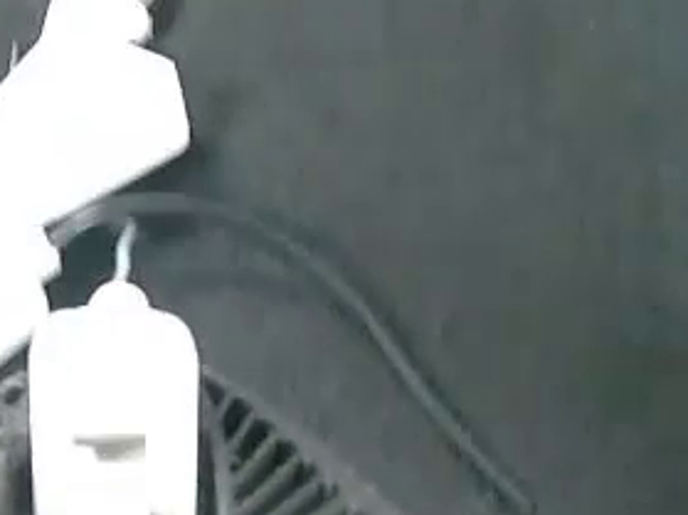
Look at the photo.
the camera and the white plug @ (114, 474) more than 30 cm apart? no
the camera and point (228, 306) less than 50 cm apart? yes
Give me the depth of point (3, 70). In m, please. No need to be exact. about 0.27 m
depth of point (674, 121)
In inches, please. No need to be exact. about 11 in
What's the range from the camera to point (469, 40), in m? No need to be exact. about 0.28 m
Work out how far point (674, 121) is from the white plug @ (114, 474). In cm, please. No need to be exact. about 20 cm
